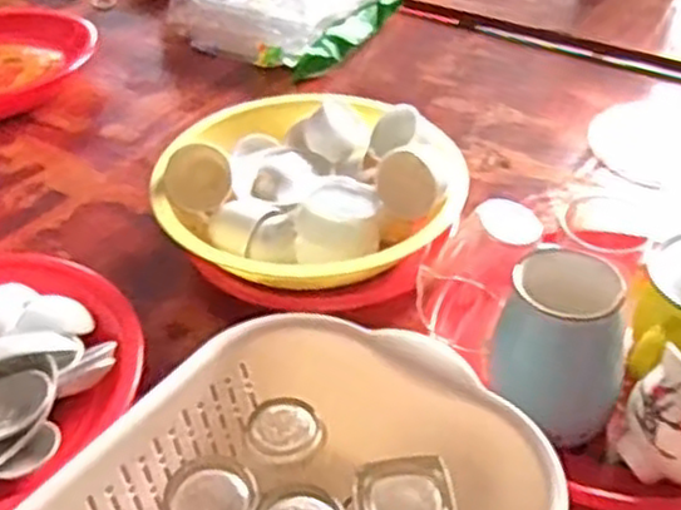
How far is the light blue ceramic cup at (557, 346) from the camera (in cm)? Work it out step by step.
Edge pixels: (557, 246), (557, 447)
Physical size ≈ 12.7 cm
Size in the image = 447 − 246 = 201 px
Focal length ≈ 880 px
Depth = focal length × physical size ÷ size in the image = 880 × 12.7 ÷ 201 = 55.6 cm
